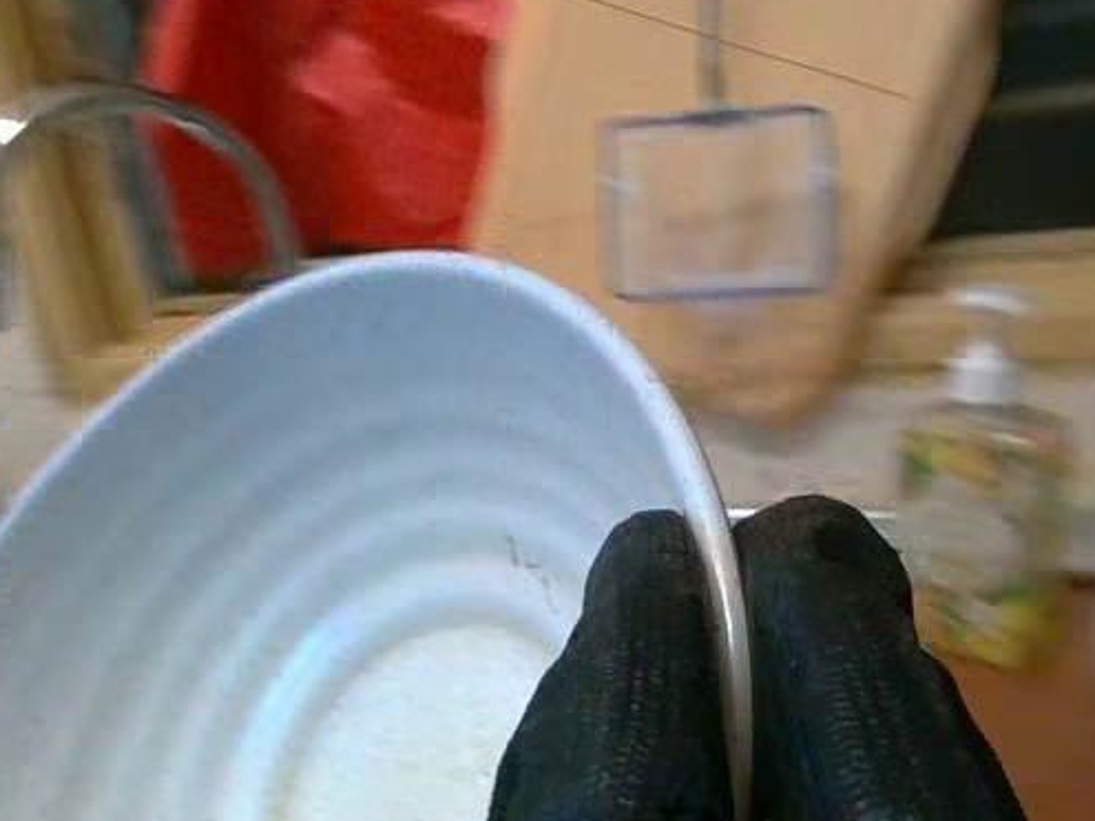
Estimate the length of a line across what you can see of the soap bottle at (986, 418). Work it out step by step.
Physical size ≈ 18.1 cm
Edge pixels: (986, 288), (986, 660)
Size in pixels = 660 − 288 = 372 px
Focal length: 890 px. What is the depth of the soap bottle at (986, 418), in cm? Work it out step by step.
Depth = focal length × physical size / size in pixels = 890 × 18.1 / 372 = 43.3 cm
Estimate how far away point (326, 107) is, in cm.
62.2
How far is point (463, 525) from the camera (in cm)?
15.7
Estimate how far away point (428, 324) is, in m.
0.142
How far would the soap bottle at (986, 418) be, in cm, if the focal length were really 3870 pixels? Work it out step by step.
Depth = focal length × physical size / size in pixels = 3870 × 18.1 / 372 = 188.3 cm
